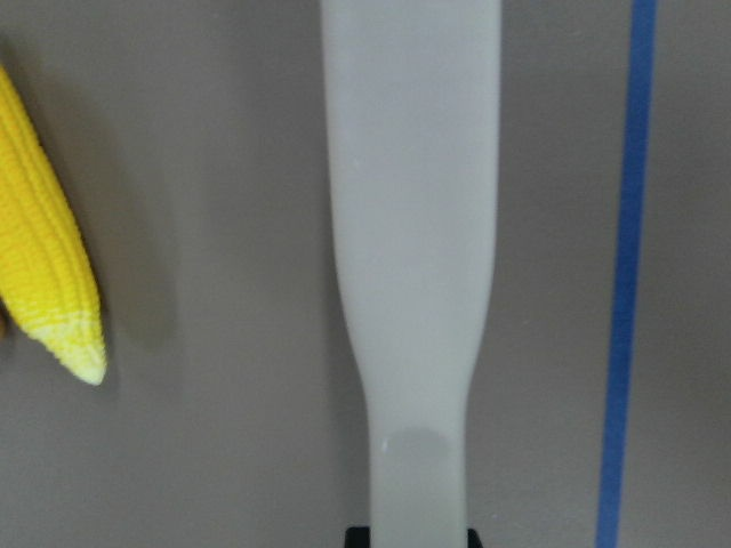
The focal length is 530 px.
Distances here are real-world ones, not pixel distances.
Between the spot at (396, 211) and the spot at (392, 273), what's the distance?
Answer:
0.7 inches
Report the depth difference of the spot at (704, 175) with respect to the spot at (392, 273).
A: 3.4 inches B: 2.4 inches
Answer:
A
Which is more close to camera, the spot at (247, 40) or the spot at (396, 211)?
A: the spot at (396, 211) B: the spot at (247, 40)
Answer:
A
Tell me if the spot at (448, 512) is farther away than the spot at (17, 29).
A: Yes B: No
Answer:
B
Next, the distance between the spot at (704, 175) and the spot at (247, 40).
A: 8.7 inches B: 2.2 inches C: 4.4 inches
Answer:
A
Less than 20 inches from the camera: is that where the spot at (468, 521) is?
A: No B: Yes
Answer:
B
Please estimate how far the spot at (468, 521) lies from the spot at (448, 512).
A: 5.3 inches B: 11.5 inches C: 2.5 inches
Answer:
A
